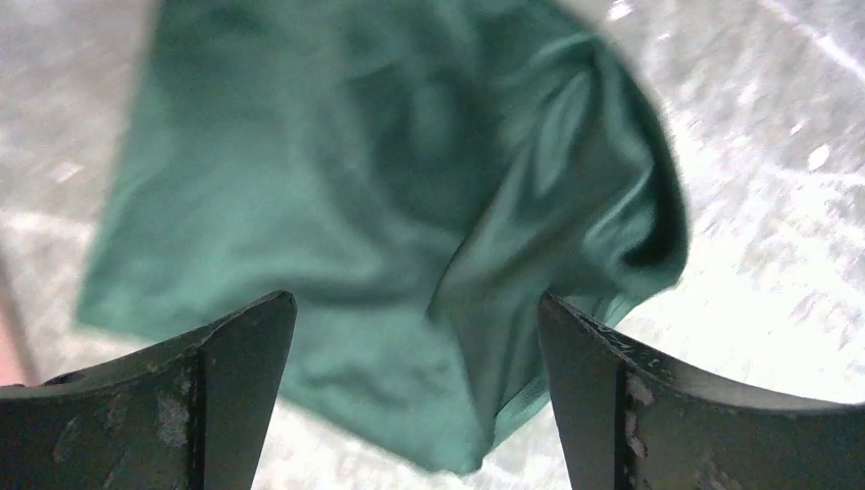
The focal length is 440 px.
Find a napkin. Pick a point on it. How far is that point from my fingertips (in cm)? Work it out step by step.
Where the fingertips would meet: at (413, 299), depth ≈ 14.9 cm
Napkin: at (388, 204), depth ≈ 19.8 cm
Ahead = object depth - fingertip depth = 19.8 - 14.9 = 4.9 cm
Right of the fingertips ≈ -1.3 cm
Down from the fingertips ≈ -3.7 cm
Straight-line distance = √(ahead² + right² + down²) = √(4.9² + (-1.3)² + (-3.7)²) = 6.3 cm
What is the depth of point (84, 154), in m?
0.209
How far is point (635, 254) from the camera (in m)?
0.191
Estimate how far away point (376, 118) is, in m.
0.181
